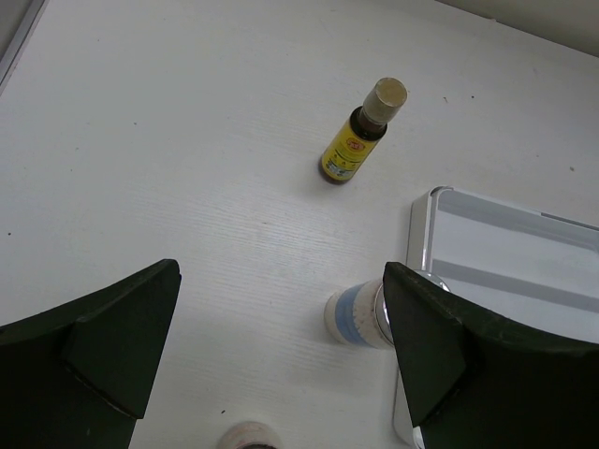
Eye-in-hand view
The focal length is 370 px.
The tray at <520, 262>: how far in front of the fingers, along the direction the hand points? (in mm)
approx. 170 millimetres

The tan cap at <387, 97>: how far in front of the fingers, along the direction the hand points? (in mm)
approx. 185 millimetres

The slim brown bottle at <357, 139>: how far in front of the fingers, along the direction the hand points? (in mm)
approx. 199 millimetres

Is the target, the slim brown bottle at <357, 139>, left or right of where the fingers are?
right

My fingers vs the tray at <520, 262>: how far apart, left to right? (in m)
0.284 metres to the right

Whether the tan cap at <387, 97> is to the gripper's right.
yes

